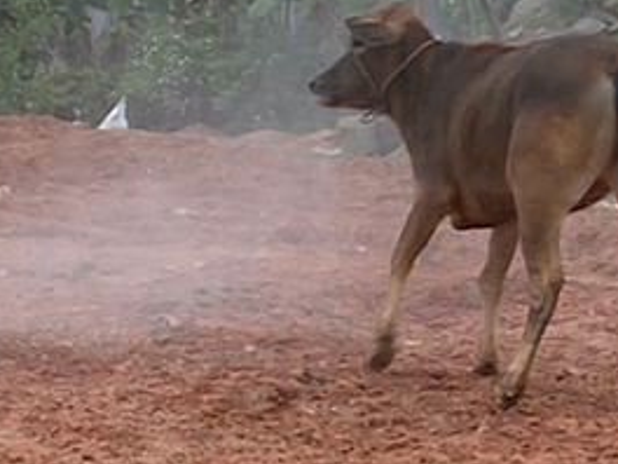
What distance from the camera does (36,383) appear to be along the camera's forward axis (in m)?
8.36

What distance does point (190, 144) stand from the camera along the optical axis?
60.0ft

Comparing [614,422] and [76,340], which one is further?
[76,340]

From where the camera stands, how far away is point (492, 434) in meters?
7.44

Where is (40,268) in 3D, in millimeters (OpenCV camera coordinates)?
(-1536, 210, 11483)

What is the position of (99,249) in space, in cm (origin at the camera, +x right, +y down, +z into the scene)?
(-130, 11, 1247)

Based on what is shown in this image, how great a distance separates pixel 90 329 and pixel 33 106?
12805 millimetres

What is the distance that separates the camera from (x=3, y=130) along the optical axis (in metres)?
19.7

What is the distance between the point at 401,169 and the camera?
15.9m

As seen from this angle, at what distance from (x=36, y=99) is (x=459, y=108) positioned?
14.2 m

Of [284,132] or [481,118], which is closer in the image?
[481,118]

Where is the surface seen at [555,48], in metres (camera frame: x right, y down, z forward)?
(0.94, -0.70, 7.84)

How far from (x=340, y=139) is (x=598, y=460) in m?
10.5

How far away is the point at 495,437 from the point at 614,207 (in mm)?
6534

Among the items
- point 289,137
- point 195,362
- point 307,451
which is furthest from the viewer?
point 289,137

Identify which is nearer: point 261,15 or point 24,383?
point 24,383

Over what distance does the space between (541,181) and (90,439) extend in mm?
1957

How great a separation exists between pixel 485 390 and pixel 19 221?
641 cm

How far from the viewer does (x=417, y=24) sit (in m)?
8.80

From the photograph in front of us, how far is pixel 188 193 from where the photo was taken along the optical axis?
15356 millimetres

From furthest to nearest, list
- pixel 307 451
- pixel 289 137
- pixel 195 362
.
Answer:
pixel 289 137, pixel 195 362, pixel 307 451

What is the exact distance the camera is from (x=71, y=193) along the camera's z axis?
50.4 feet

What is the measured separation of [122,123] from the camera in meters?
20.2
